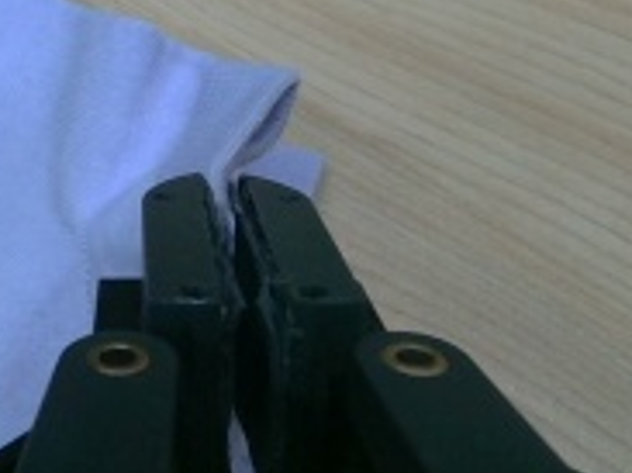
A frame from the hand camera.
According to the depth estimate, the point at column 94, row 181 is one hundred twenty-six millimetres from the camera.
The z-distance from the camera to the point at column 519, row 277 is one hundred sixty-five millimetres.
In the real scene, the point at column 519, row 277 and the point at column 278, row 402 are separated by ninety-nine millimetres, point to point.
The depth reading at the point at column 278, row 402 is seventy-seven millimetres.
